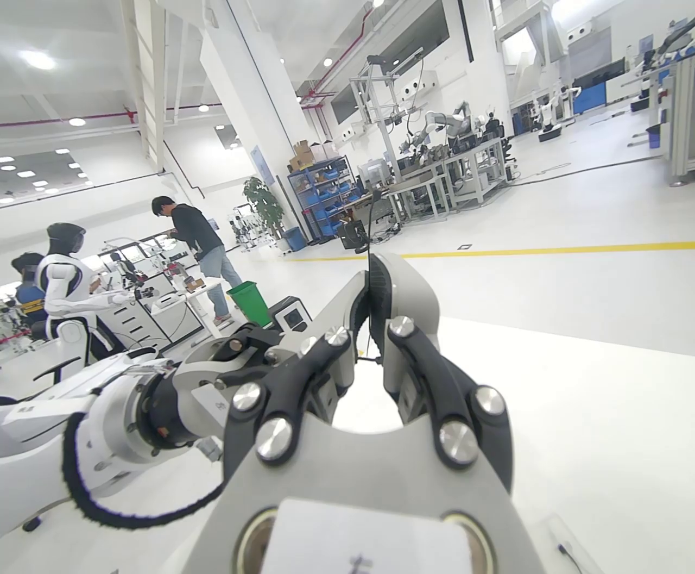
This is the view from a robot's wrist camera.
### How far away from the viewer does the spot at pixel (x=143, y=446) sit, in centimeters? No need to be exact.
17

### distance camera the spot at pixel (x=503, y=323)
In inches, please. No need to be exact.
55

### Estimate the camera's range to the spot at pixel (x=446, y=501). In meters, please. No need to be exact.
0.05

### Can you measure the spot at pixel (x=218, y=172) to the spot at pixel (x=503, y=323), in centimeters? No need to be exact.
685

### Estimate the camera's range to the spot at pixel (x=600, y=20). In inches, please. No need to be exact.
174

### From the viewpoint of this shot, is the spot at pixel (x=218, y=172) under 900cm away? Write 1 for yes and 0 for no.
1

